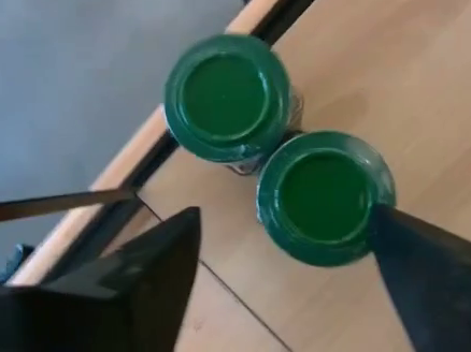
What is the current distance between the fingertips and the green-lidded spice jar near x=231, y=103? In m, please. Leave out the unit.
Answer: 0.041
